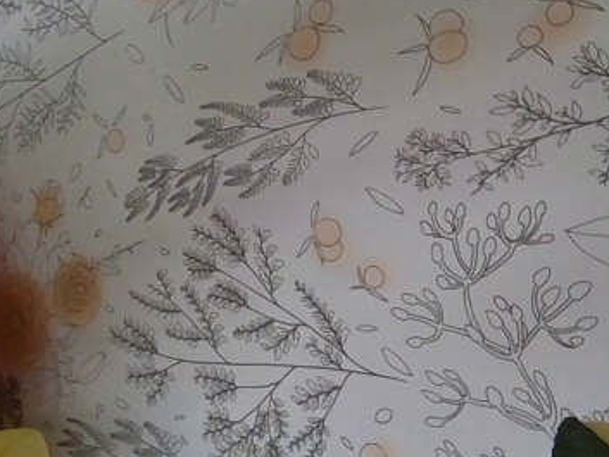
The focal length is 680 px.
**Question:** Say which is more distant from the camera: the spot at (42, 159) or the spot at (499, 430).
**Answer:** The spot at (42, 159).

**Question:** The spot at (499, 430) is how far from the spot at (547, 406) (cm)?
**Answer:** Looks like 1.5 centimeters.

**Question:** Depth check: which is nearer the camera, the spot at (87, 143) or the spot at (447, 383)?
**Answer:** Looks like the spot at (447, 383).

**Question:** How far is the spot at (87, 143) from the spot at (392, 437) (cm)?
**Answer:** It's about 16.1 centimeters.

